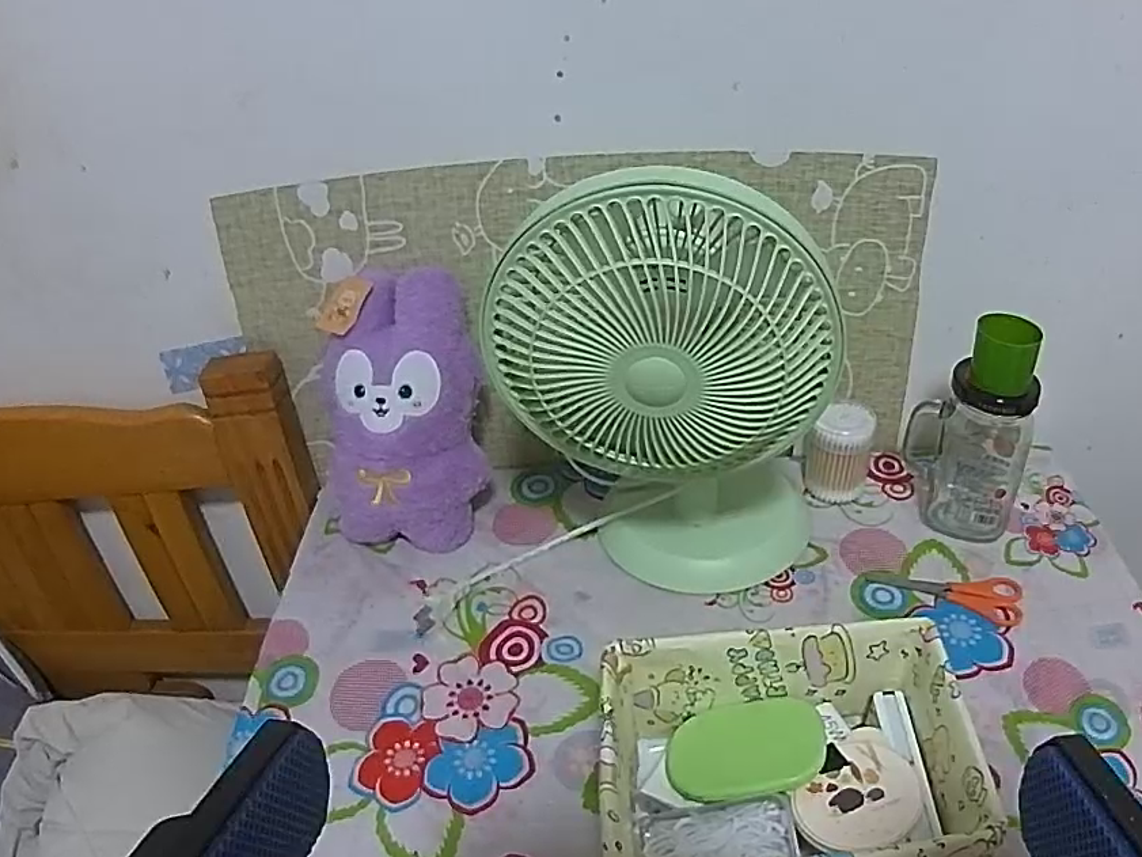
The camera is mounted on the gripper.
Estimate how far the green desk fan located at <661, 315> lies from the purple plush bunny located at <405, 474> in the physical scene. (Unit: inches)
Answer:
11.4 inches
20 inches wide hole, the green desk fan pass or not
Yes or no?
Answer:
Yes
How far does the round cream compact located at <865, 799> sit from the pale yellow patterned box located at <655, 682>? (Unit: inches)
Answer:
5.5 inches
